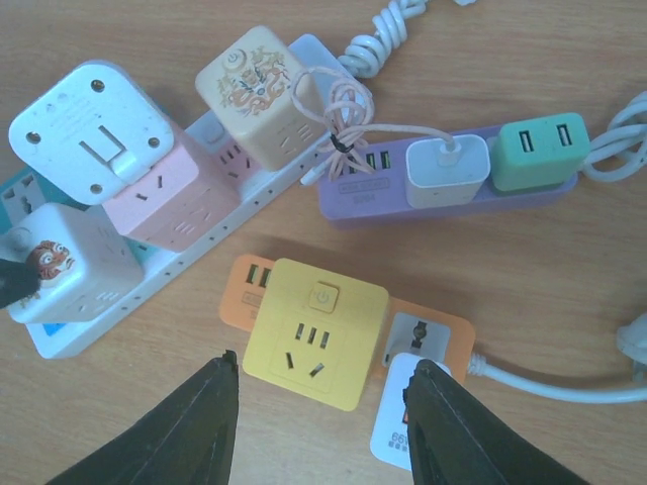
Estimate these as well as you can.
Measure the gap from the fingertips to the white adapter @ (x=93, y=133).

roughly 0.175 m

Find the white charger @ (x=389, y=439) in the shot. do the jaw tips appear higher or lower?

higher

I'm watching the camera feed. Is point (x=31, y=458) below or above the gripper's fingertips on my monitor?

below

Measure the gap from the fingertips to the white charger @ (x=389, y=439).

roughly 0.107 m

